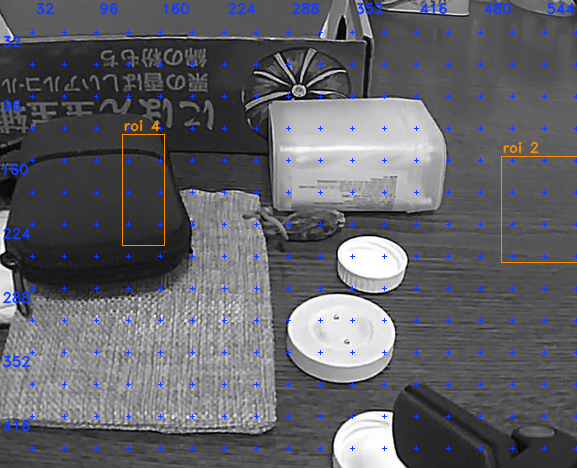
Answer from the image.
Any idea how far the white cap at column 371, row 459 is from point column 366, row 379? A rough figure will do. approximately 4 cm
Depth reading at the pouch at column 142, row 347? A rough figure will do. approximately 23 cm
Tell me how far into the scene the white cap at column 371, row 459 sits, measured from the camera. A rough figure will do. approximately 20 cm
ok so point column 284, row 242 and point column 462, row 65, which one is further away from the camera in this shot point column 462, row 65
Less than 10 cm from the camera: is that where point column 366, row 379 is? no
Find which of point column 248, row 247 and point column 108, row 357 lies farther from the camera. point column 248, row 247
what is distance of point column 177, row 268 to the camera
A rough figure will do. approximately 26 cm
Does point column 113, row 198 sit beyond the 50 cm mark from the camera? no
